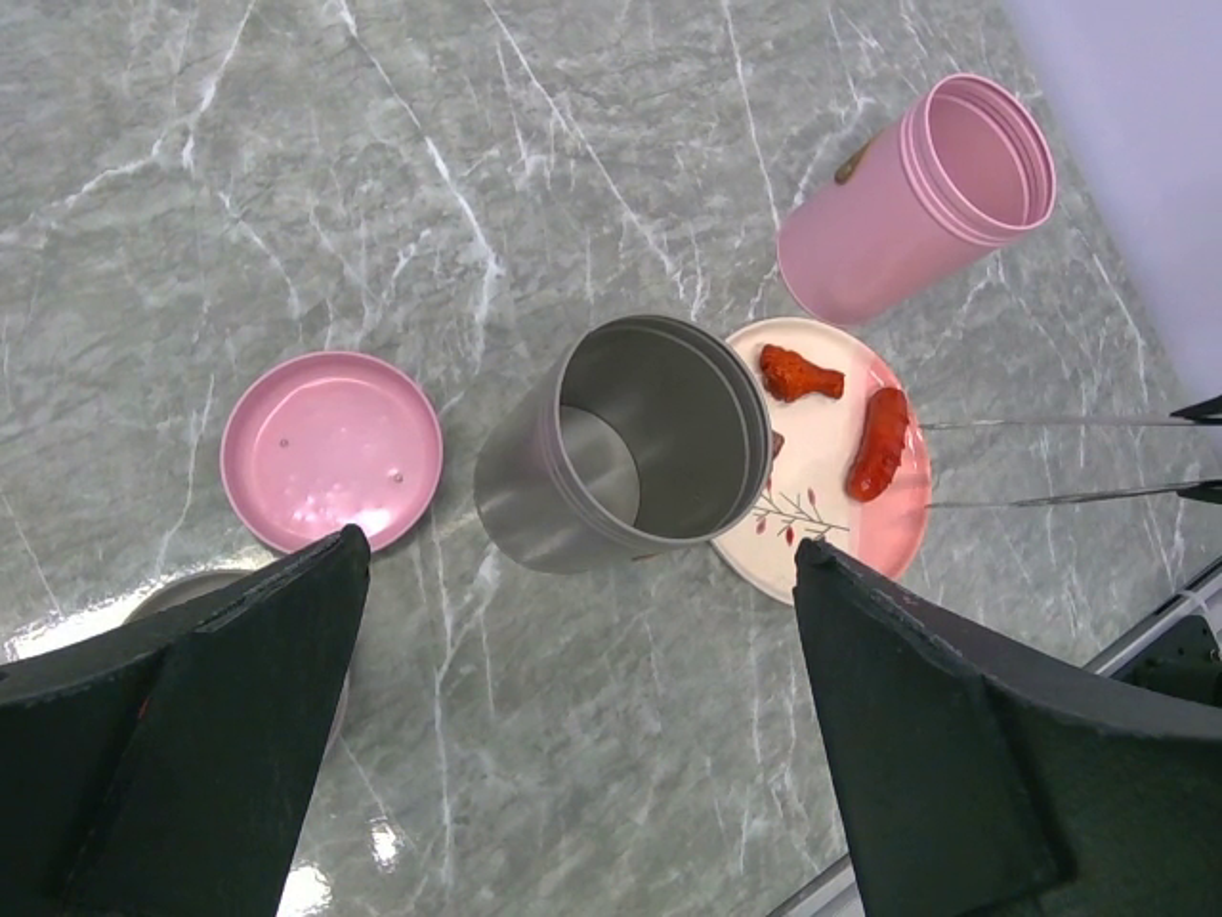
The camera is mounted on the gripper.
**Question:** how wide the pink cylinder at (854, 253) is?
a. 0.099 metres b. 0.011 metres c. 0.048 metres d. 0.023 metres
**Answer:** a. 0.099 metres

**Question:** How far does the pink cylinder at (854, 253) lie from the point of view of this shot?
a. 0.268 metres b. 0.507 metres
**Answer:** b. 0.507 metres

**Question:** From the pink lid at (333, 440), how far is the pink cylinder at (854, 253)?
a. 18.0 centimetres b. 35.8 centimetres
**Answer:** b. 35.8 centimetres

